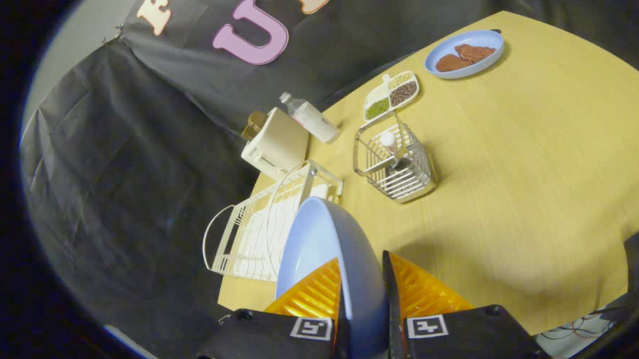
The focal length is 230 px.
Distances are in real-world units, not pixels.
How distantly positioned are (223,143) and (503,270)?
1.177 m

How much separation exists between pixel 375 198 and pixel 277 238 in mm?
276

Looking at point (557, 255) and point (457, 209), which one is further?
point (457, 209)

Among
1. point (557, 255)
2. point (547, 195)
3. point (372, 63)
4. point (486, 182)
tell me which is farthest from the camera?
point (372, 63)

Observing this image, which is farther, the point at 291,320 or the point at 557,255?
the point at 557,255

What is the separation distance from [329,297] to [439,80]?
1.718 ft

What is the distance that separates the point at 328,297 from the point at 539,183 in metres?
0.270

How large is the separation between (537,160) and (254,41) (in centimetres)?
97.7

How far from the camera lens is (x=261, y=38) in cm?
73.6

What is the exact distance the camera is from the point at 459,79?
1.243 feet

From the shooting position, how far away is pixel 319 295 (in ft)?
0.334

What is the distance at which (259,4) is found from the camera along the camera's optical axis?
599 millimetres

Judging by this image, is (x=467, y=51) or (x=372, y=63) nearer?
(x=467, y=51)

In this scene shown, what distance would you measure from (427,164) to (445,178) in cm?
3.8

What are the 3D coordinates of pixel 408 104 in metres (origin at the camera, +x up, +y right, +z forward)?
(0.188, 0.188, 0.458)

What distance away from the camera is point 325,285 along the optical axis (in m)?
0.110

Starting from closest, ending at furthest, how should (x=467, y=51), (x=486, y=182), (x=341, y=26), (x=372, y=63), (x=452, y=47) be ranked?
(x=486, y=182), (x=467, y=51), (x=452, y=47), (x=341, y=26), (x=372, y=63)

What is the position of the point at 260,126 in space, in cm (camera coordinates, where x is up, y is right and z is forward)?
(18.5, -19.1, 70.7)

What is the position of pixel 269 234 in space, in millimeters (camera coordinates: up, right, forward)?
(-161, -132, 581)

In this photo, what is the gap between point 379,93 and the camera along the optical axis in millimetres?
574

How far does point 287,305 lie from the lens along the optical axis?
9.4 centimetres

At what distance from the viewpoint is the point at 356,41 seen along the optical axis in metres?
0.706

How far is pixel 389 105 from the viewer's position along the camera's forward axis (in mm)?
494
